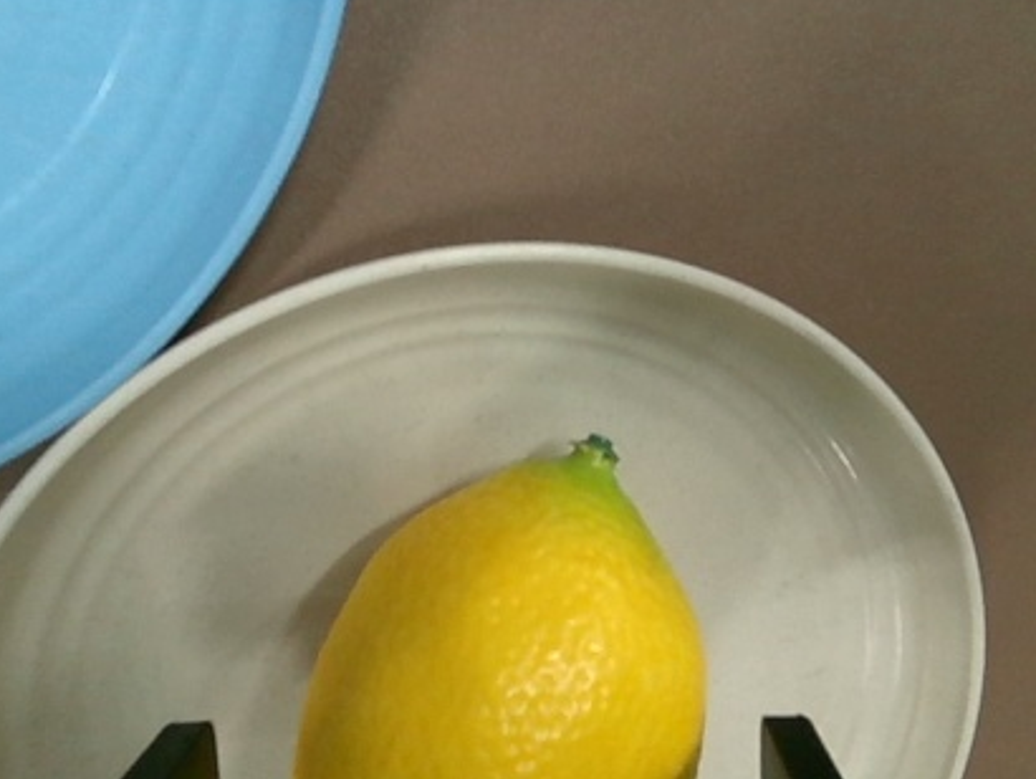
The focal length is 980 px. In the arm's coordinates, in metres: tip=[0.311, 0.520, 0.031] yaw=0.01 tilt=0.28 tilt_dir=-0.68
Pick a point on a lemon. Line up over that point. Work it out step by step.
Lemon: pixel (501, 724)
Spot straight below the gripper: (492, 737)
Error right in the image ≈ -0.003 m
Error up in the image ≈ 0.022 m
Image right, in the arm's axes = (cos(yaw), sin(yaw)) = (cos(0.01), sin(0.01)) = (1.000, 0.010)
Image up, in the arm's axes = (-sin(yaw), cos(yaw)) = (-0.010, 1.000)
Move = error right × image right + error up × image up = -0.003 × (1.000, 0.010) + 0.022 × (-0.010, 1.000) = (-0.003, 0.022) m
Target = tip + move = (0.311, 0.520) + (-0.003, 0.022) = (0.308, 0.542) m
Length of the move = √((-0.003)² + 0.022²) = 0.022 m
Already lined up (within 0.02 m)? 0.022 ≥ 0.02, so no
